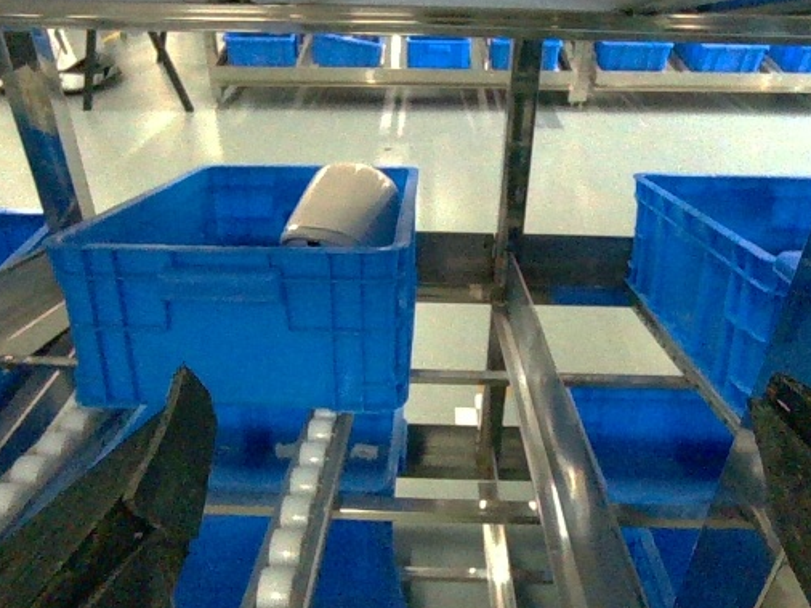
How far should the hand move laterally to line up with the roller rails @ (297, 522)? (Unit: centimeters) Left: 11.0 cm
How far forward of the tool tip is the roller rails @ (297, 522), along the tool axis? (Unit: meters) 0.241 m
